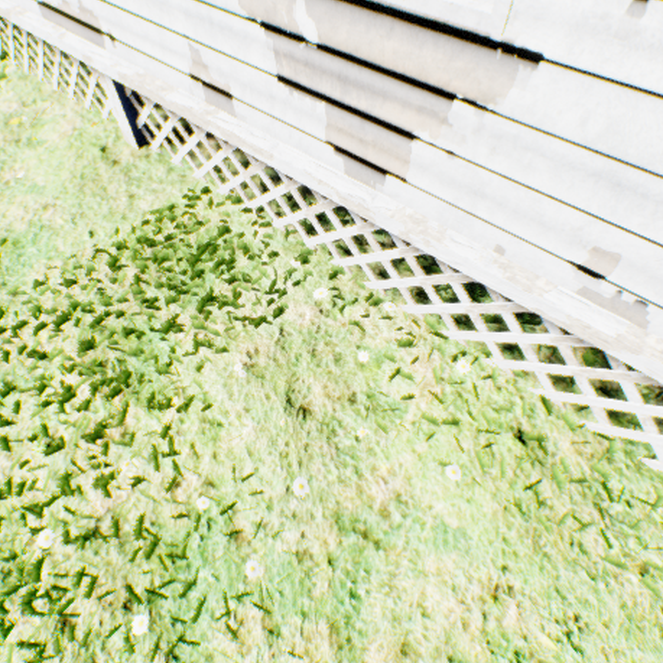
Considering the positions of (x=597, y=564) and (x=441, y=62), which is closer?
(x=441, y=62)

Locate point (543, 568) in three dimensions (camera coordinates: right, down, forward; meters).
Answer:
(0.99, 1.11, 2.43)

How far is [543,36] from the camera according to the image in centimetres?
142

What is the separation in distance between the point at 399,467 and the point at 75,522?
1722mm

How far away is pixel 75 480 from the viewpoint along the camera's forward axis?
245 cm

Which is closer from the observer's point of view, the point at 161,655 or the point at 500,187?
the point at 500,187

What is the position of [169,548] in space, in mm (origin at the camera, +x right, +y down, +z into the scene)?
(-827, 1081, 2362)

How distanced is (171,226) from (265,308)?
1.11m

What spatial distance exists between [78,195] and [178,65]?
1577mm

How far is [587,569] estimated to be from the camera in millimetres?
2427

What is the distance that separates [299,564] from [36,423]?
5.56 feet

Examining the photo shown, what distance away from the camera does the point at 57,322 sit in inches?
115

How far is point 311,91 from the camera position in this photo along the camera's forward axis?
2153 millimetres

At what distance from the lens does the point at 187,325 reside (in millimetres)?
2983

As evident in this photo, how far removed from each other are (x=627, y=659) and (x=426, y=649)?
0.85 metres

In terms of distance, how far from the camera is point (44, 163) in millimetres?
3824

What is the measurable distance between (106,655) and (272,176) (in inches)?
129

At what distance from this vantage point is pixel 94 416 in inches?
104

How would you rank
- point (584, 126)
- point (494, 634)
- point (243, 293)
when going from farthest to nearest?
point (243, 293) → point (494, 634) → point (584, 126)

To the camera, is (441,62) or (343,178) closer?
(441,62)

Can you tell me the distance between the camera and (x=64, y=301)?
306 centimetres

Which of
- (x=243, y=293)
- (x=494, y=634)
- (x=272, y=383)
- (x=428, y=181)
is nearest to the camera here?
(x=428, y=181)

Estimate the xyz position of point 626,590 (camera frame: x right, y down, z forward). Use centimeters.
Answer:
(134, 118, 239)
